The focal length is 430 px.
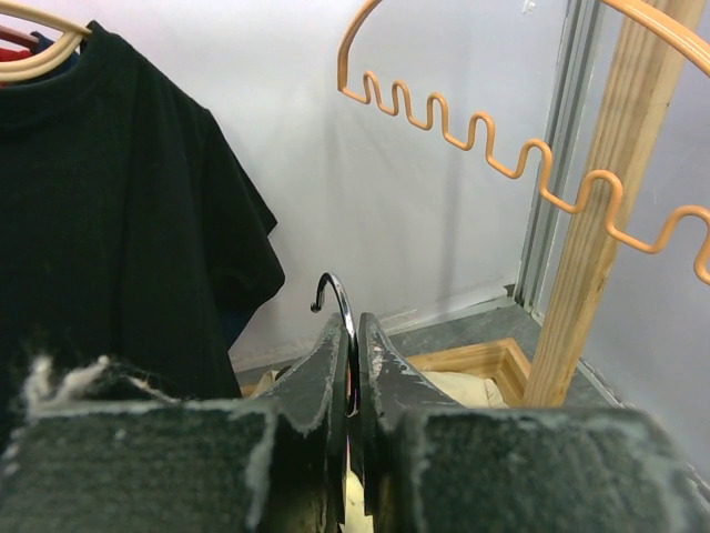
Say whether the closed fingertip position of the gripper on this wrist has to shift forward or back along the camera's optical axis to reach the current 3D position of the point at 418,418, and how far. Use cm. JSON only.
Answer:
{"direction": "back", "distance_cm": 11.6}

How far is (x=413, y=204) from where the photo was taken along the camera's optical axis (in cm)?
60.5

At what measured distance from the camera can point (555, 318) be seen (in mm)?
428

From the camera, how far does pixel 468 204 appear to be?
638mm

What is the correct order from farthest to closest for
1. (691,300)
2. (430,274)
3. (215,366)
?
1. (430,274)
2. (691,300)
3. (215,366)

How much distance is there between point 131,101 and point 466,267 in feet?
1.778

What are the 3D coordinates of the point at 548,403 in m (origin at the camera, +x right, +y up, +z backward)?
(0.203, -0.149, -0.466)

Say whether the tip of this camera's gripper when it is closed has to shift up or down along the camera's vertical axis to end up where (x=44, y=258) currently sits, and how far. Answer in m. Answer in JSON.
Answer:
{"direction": "up", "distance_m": 0.023}

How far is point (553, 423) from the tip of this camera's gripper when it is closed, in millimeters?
118

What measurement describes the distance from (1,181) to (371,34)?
385 millimetres

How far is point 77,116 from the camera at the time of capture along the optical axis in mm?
240

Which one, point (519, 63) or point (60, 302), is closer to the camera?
point (60, 302)

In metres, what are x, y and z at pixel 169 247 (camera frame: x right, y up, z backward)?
(-0.145, 0.014, -0.325)

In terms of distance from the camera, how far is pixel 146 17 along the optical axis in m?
0.397

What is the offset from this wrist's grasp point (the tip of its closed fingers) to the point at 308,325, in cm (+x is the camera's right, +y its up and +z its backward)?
(-7.8, -7.2, -50.9)

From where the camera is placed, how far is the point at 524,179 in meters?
0.646

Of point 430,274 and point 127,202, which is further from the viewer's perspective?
point 430,274

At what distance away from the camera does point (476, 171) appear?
611 mm

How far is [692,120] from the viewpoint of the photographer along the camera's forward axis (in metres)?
0.434

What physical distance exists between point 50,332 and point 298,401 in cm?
21.2

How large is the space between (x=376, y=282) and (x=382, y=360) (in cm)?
56.0

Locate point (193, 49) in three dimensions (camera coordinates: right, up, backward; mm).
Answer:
(-165, 213, -422)

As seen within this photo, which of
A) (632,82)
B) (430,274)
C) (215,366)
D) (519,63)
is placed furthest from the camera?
(430,274)

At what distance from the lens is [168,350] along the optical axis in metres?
0.314

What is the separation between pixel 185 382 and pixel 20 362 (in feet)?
0.405

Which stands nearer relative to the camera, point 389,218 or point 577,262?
point 577,262

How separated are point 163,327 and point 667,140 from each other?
1.746 feet
